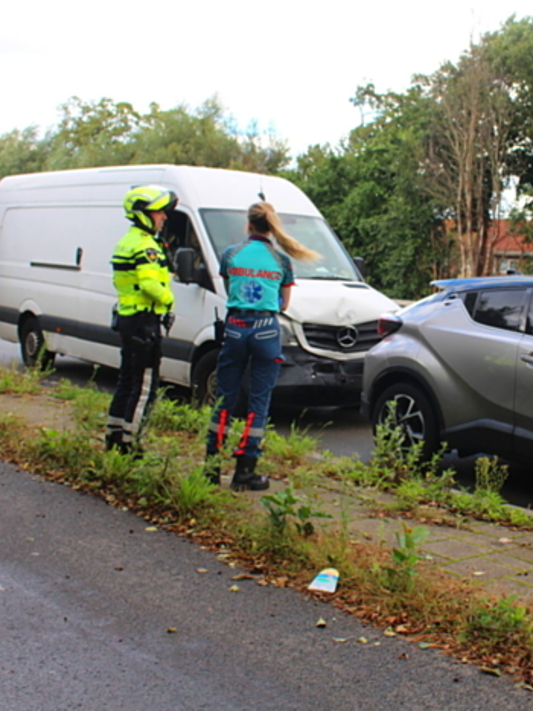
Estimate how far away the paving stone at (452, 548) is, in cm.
503.1
